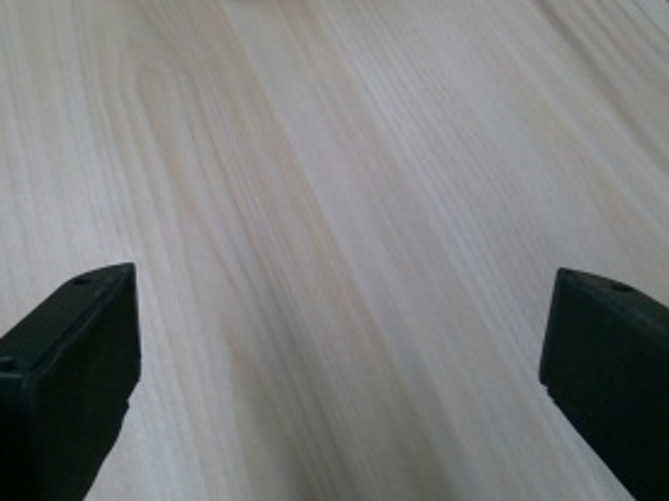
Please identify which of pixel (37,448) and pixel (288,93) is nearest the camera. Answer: Pixel (37,448).
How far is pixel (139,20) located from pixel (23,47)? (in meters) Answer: 0.045 m.
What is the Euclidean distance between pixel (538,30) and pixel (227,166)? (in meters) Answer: 0.114 m.
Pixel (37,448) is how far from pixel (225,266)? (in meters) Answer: 0.098 m.
